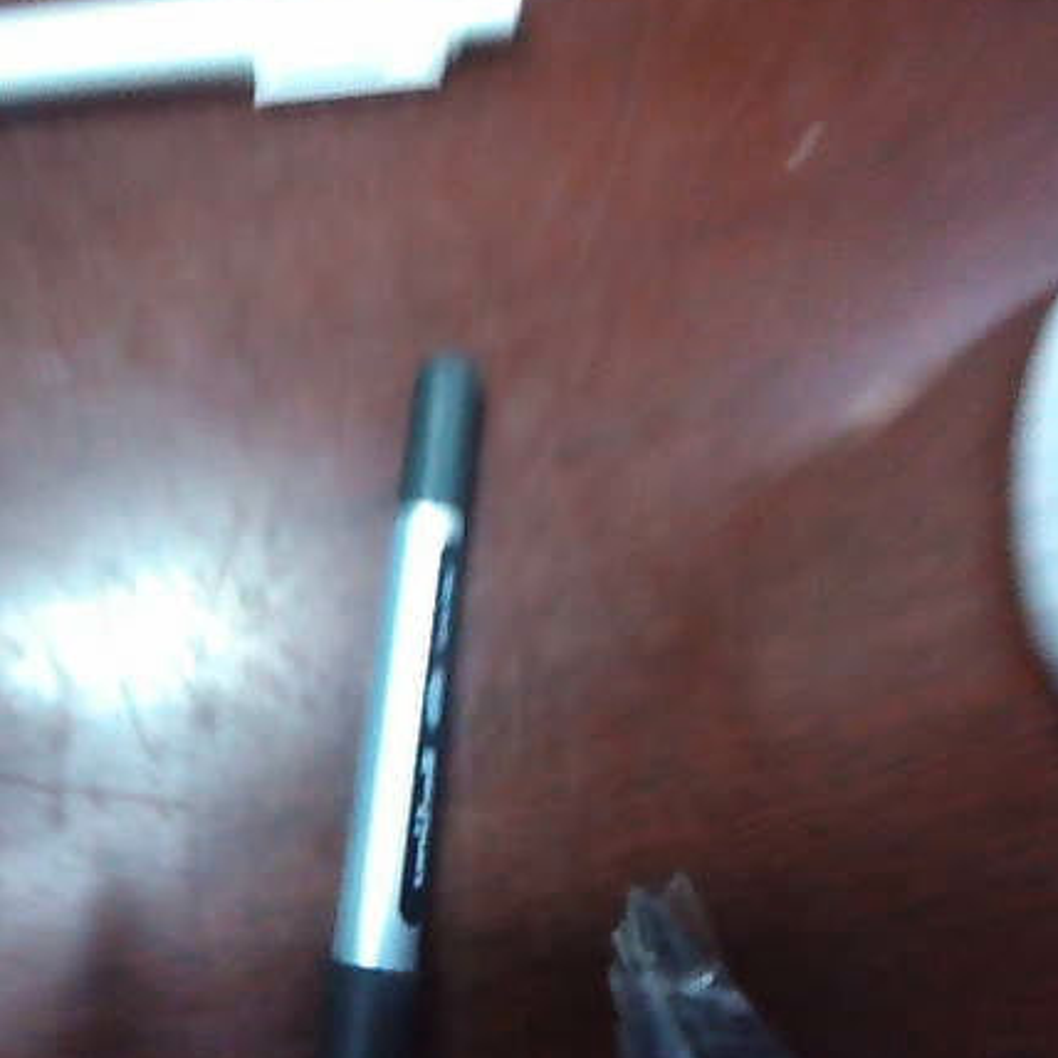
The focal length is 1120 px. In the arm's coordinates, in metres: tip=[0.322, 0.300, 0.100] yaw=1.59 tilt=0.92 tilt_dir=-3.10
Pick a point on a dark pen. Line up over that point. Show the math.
Dark pen: at (404, 700)
Going straight down, the gripper lands at: (309, 911)
Error right in the picture: about 0.011 m
Error up in the picture: about 0.026 m
Picture right, in the arm's axes = (cos(yaw), sin(yaw)) = (cos(1.59), sin(1.59)) = (-0.019, 1.000)
Picture up, in the arm's axes = (-sin(yaw), cos(yaw)) = (-1.000, -0.019)
Move = error right * picture right + error up * picture up = 0.011 * (-0.019, 1.000) + 0.026 * (-1.000, -0.019) = (-0.026, 0.011) m
Goal = tip + move = (0.322, 0.300) + (-0.026, 0.011) = (0.296, 0.311) m
Distance to move = sqrt((-0.026)^2 + 0.011^2) = 0.028 m
Lined up before moving (within 0.02 m)? 0.028 >= 0.02, so no
